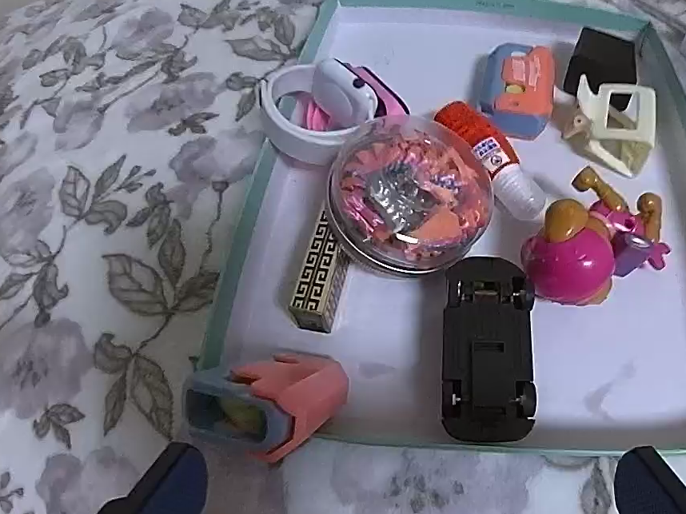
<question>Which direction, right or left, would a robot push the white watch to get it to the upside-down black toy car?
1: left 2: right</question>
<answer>2: right</answer>
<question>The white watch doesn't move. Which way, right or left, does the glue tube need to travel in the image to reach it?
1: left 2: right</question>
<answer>1: left</answer>
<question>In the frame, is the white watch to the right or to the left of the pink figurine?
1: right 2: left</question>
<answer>2: left</answer>
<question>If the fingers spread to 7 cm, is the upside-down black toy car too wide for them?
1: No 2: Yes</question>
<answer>1: No</answer>
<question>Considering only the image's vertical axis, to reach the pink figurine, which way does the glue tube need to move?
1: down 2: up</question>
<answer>1: down</answer>
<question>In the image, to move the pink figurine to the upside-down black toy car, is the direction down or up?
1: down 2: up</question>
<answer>1: down</answer>
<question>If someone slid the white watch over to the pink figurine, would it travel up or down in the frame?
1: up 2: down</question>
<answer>2: down</answer>
